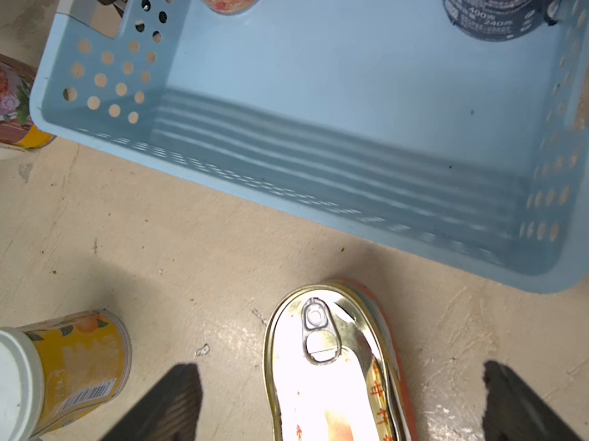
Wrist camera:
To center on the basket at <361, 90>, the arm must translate right.
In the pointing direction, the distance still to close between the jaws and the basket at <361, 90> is 8 in.
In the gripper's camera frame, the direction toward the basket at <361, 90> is up.
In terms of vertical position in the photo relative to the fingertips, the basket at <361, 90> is further up.
